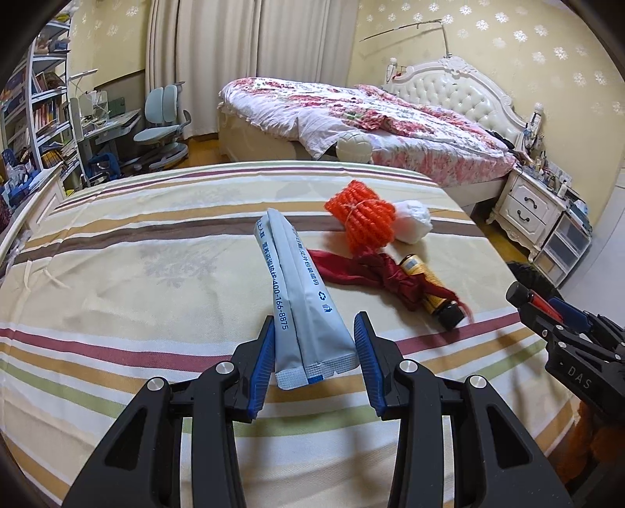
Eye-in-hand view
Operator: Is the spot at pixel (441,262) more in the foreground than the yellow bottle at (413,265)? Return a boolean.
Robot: False
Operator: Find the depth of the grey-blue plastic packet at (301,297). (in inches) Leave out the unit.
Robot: 4.3
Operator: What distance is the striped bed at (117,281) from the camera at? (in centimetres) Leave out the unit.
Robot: 16.2
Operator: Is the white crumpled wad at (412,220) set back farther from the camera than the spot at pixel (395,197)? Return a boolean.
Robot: False
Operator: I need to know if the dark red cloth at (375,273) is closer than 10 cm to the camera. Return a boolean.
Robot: False
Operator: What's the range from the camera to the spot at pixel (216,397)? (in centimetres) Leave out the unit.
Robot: 6.1
